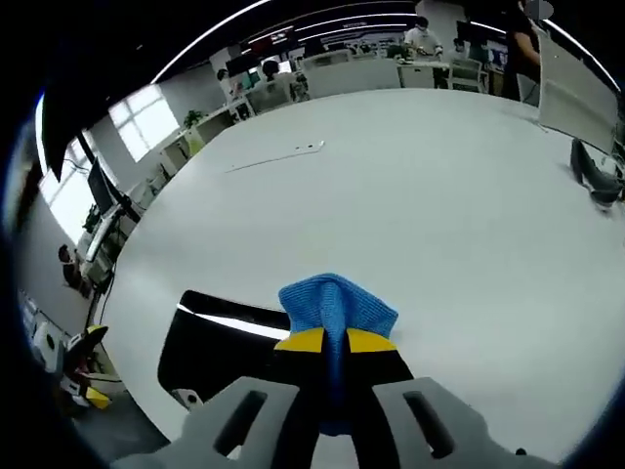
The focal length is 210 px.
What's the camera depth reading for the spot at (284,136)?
54.8cm
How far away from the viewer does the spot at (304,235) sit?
26.6cm
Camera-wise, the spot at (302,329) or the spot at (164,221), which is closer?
the spot at (302,329)
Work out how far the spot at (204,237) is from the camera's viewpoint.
32.9cm
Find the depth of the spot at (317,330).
10.2cm
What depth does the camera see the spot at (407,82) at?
186.0cm
